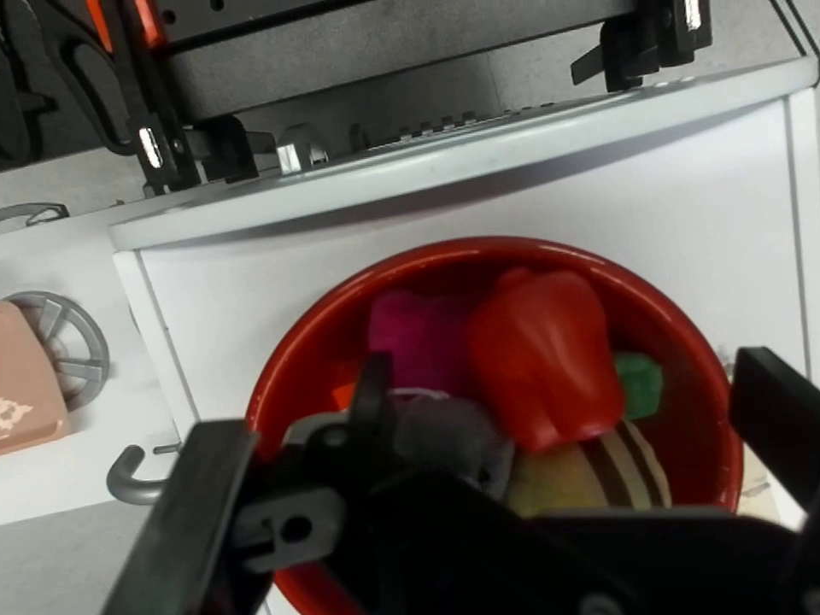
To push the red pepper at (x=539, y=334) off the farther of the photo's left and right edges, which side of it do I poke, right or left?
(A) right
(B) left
(A)
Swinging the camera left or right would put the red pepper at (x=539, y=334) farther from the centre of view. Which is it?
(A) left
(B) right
(A)
